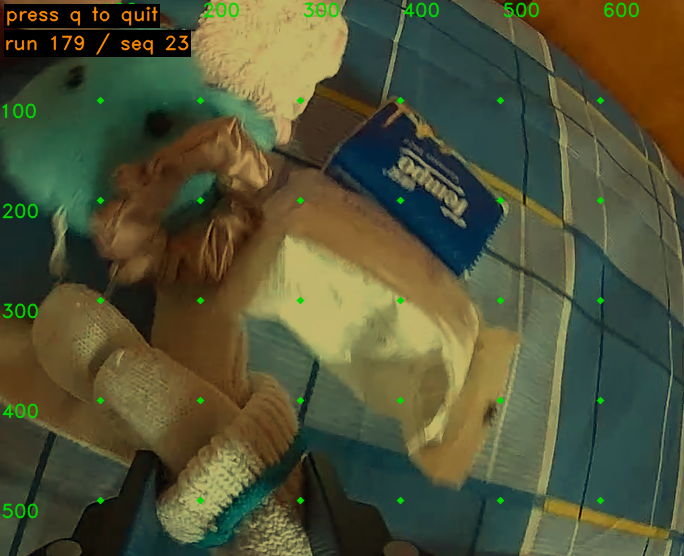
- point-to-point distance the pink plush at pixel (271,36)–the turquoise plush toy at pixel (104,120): 5.9 centimetres
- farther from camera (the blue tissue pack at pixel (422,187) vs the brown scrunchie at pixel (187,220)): the blue tissue pack
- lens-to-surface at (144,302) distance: 15.2 centimetres
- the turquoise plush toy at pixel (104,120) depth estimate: 11.5 centimetres
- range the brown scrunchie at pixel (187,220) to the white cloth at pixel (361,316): 6.5 centimetres
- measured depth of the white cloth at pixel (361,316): 15.5 centimetres
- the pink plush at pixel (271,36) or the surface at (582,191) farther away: the surface at (582,191)
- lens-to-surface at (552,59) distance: 35.1 centimetres
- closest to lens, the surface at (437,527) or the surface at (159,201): the surface at (159,201)
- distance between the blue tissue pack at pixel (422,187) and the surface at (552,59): 27.8 centimetres
